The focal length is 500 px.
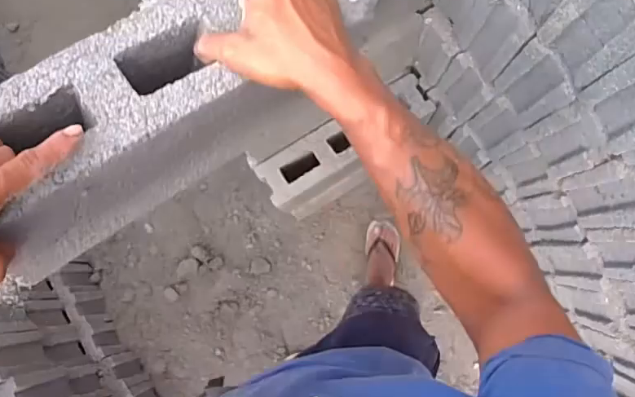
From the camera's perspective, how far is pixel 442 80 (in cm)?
97.1

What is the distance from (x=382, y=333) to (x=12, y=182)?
563 millimetres

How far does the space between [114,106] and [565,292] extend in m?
0.936

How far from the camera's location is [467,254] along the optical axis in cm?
33.1

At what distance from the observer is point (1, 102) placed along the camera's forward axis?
0.972 feet

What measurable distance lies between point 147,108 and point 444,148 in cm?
21.3

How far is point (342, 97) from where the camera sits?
1.118ft

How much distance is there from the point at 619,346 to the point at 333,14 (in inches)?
31.87

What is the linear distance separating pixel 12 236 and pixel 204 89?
6.77 inches

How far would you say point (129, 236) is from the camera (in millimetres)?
1321

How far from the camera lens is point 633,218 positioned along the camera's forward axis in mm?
599

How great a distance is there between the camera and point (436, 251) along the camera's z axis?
13.54 inches

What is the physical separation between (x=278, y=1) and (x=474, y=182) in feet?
0.621

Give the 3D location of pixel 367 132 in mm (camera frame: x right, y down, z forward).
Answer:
(35, -45, 343)

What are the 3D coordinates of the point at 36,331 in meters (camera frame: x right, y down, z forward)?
(-0.604, 0.297, 0.941)

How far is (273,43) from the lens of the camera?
1.113 feet

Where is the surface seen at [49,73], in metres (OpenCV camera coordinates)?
(-0.190, -0.091, 0.315)

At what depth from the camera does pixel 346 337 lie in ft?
2.285
